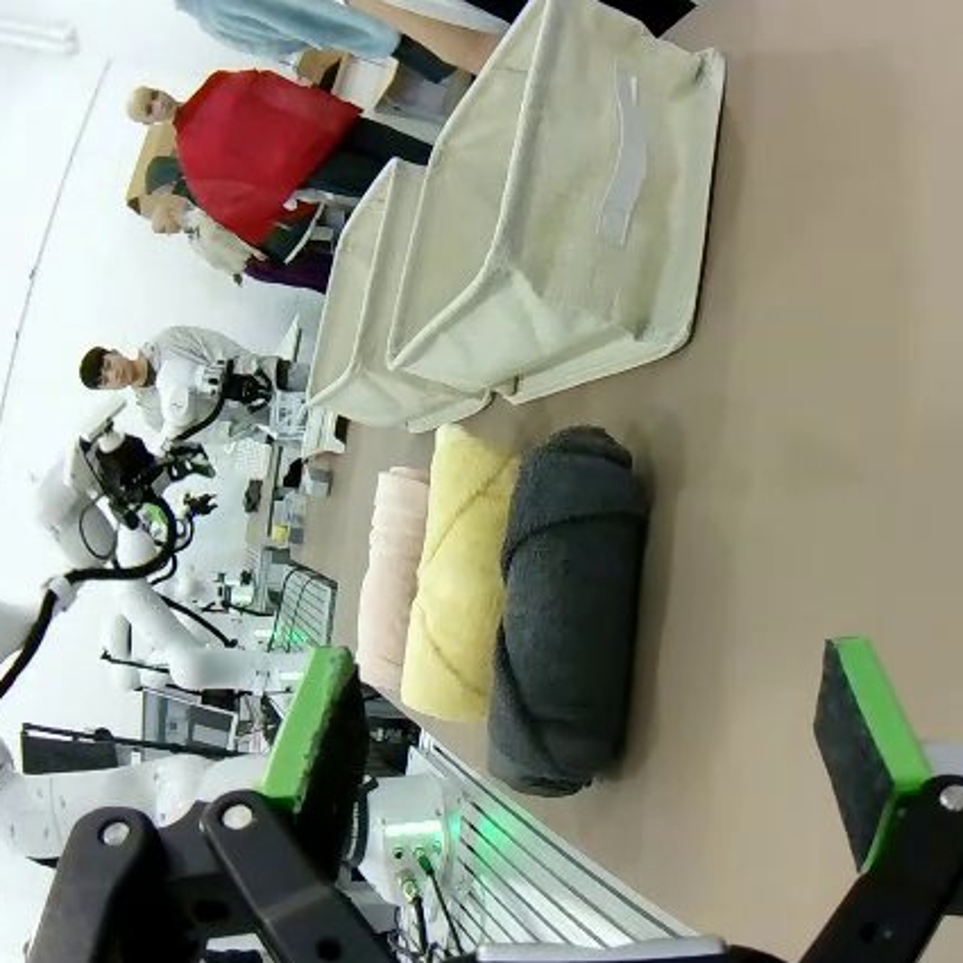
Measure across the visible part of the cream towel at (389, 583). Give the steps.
Real size ~ 21.4 cm
Edge pixels: (374, 684), (407, 469)
Apparent size = sqrt((407 - 374)**2 + (684 - 469)**2) = 218 px
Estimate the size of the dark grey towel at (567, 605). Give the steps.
Real size ~ 21.3 cm
Edge pixels: (549, 793), (584, 430)
Apparent size = sqrt((584 - 549)**2 + (793 - 430)**2) = 365 px
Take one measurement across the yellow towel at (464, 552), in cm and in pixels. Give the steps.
Real size ~ 21.2 cm
Edge pixels: (441, 716), (480, 442)
Apparent size = sqrt((480 - 441)**2 + (716 - 442)**2) = 277 px
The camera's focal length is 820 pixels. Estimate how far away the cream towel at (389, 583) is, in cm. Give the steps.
Depth = focal length * real size / apparent size = 820 * 21.4 / 218 = 80.5 cm
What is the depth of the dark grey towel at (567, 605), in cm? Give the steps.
Depth = focal length * real size / apparent size = 820 * 21.3 / 365 = 47.9 cm
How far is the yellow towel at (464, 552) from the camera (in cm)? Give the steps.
Depth = focal length * real size / apparent size = 820 * 21.2 / 277 = 62.8 cm
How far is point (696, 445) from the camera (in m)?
0.471
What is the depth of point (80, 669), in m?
4.524
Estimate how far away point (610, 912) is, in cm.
68.7
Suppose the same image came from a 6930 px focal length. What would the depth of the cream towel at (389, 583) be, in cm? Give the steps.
Depth = focal length * real size / apparent size = 6930 * 21.4 / 218 = 680.3 cm
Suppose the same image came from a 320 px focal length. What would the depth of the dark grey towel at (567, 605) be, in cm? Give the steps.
Depth = focal length * real size / apparent size = 320 * 21.3 / 365 = 18.7 cm
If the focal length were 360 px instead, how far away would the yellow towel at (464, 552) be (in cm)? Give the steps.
Depth = focal length * real size / apparent size = 360 * 21.2 / 277 = 27.6 cm
